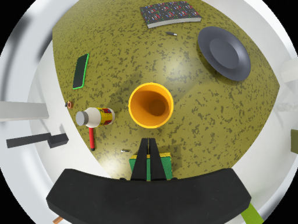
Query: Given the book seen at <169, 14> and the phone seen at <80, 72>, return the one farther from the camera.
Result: the phone
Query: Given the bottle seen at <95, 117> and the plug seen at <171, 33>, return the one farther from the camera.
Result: the plug
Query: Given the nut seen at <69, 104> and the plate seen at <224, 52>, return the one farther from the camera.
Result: the nut
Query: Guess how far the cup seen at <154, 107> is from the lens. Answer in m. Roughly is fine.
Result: 0.25 m
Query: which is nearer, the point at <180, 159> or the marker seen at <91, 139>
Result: the point at <180, 159>
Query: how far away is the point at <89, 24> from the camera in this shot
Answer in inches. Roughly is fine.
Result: 12 in
